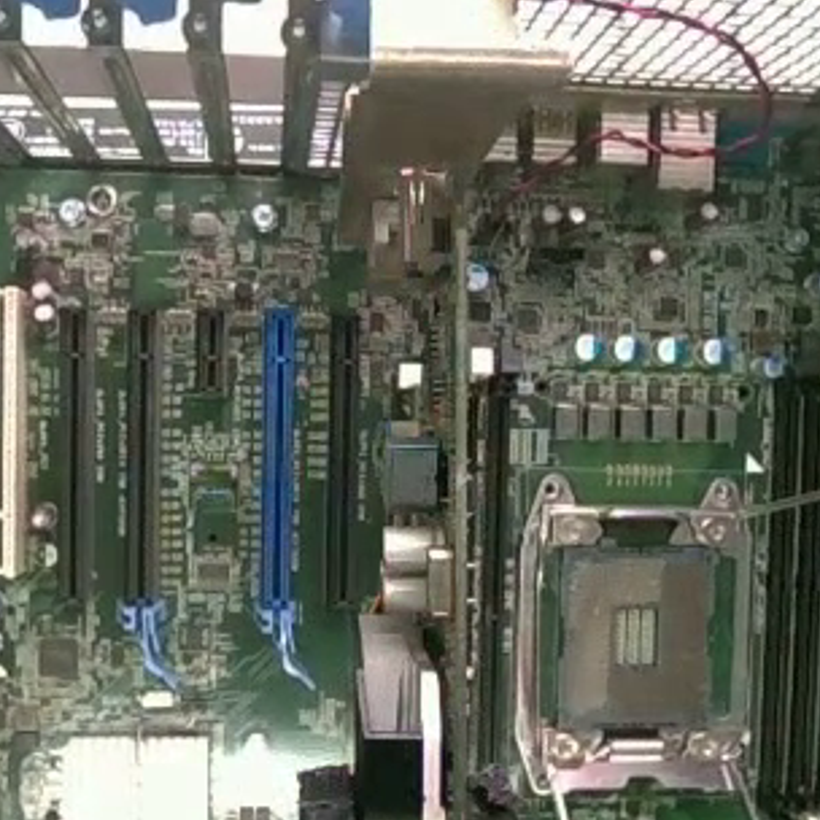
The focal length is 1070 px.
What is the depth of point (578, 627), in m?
0.34
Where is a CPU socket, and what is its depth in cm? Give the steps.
Pixel: (632, 594)
Edges: (627, 783), (636, 508)
Size in the image = √((636 - 627)² + (783 - 508)²) = 275 px
Physical size ≈ 8.7 cm
Depth = focal length · physical size / size in the image = 1070 · 8.7 / 275 = 33.9 cm
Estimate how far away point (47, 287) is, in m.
0.32
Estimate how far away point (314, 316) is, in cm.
33.0
